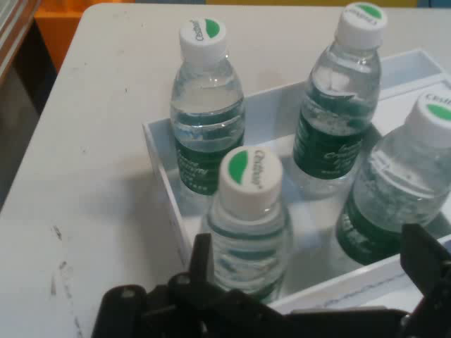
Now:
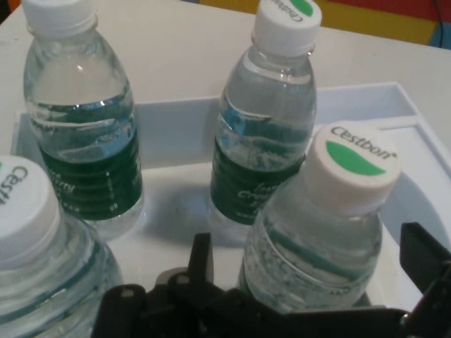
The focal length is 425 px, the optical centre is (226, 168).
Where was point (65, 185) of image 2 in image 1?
[199, 170]
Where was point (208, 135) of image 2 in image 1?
[277, 116]
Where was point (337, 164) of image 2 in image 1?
[437, 117]
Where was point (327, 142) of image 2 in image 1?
[427, 105]
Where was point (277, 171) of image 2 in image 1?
[355, 133]
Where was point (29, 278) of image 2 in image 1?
[265, 217]
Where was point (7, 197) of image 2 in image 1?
[259, 168]
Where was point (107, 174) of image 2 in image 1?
hidden
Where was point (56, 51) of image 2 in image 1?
[202, 73]
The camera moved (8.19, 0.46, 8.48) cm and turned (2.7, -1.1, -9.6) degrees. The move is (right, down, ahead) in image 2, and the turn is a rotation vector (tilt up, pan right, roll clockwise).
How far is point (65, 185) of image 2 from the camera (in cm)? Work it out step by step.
Match in image 1: (199, 170)
Lens distortion: small
Without the rotation = (199, 170) rotated by (-2.7, 1.1, 9.6) degrees = (205, 186)
Disparity in x = 205 − 65 = 140 px
Pixels from centre = 205 − 226 = -21 px
Depth = (focal length × move right − pixels from centre × move ahead) / disparity = (425 × 8.19 − (-21) × 8.48) / 140 = (3480.75 − (-178.08)) / 140 = 3658.83 / 140 = 26.1 cm
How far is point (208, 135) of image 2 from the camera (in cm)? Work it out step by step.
Match in image 1: (277, 116)
Lens distortion: small
Without the rotation = (277, 116) rotated by (-2.7, 1.1, 9.6) degrees = (291, 146)
Disparity in x = 291 − 208 = 83 px
Pixels from centre = 291 − 226 = 65 px
Depth = (focal length × move right − pixels from centre × move ahead) / disparity = (425 × 8.19 − 65 × 8.48) / 83 = (3480.75 − 551.2) / 83 = 2929.55 / 83 = 35.3 cm
